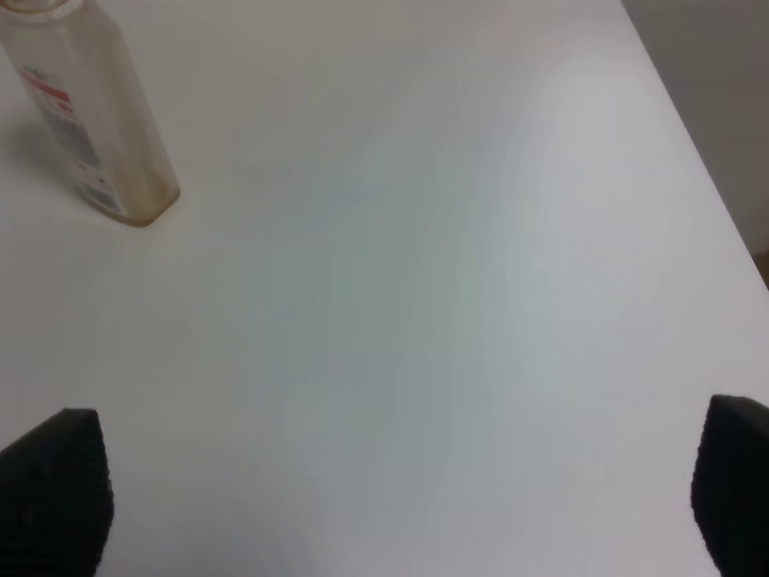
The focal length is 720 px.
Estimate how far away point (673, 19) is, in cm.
78.9
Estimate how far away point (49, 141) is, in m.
0.47
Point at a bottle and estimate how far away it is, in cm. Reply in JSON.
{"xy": [90, 120], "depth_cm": 35.9}
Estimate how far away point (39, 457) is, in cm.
9.8
